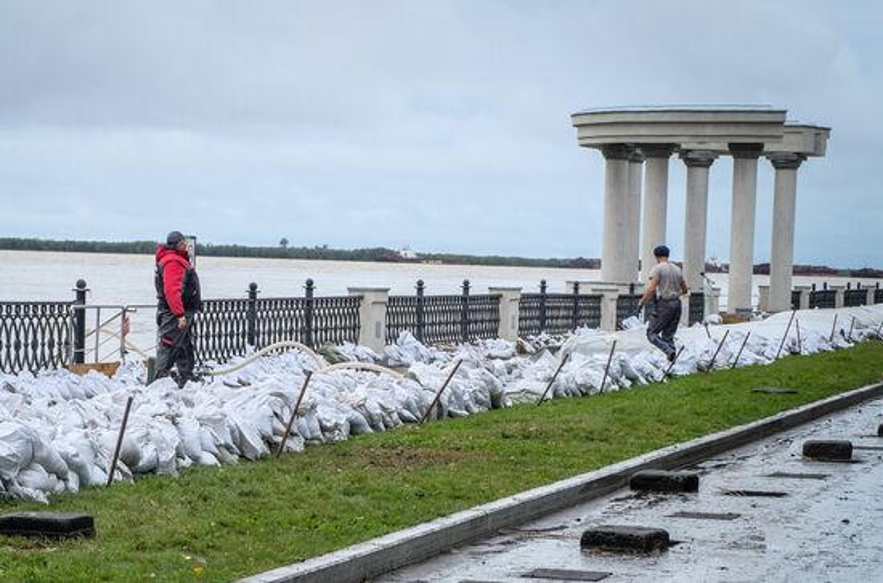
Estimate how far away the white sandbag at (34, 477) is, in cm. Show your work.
Edges: (17, 479), (56, 479)
True size ≈ 28.3 cm
Size in pixels = 56 - 17 = 39 px
Focal length ≈ 1690 px
Distance from the camera = focal length · true size / size in pixels = 1690 · 28.3 / 39 = 1226.3 cm
